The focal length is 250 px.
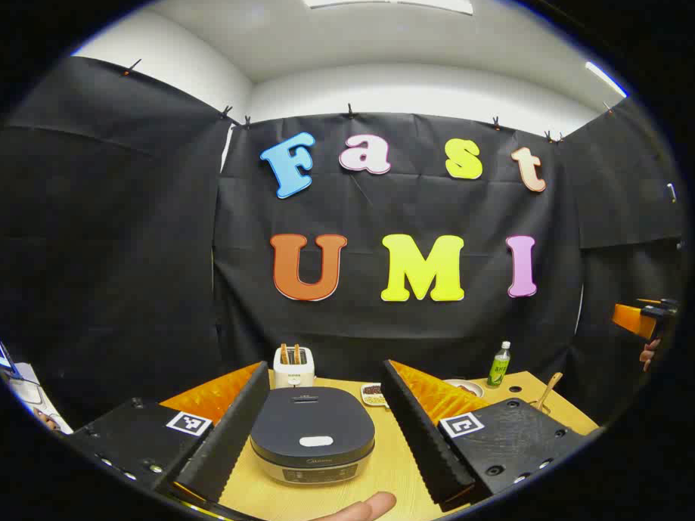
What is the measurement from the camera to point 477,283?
833 mm

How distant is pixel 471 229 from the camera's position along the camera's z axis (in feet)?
2.833

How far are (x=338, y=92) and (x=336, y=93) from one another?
14 mm

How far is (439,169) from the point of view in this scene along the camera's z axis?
0.906 m

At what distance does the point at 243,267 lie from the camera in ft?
3.077

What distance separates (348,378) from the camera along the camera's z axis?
84.3 centimetres

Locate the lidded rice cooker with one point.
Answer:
(312, 444)

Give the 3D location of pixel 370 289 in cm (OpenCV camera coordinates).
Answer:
(8.5, 12.1, 88.7)

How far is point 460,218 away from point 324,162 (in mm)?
629

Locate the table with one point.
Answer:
(382, 477)

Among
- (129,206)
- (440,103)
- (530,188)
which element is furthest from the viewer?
(440,103)

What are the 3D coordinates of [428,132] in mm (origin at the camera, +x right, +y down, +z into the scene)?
(385, -669, 929)

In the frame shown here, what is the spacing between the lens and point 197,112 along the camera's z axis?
2.546 ft

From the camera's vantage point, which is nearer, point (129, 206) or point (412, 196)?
point (129, 206)

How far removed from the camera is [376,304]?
34.52 inches

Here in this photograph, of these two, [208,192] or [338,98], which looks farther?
[338,98]

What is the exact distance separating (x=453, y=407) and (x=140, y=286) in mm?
946

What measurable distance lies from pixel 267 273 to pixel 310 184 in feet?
1.504

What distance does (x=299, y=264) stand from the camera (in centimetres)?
92.3
